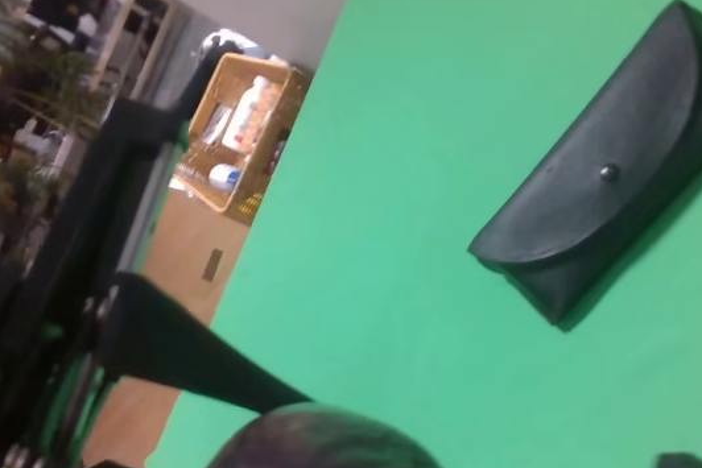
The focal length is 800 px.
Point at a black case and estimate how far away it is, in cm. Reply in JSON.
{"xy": [684, 92], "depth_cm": 37.1}
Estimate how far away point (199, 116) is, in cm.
132.8
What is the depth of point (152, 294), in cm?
19.7
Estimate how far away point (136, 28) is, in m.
3.46
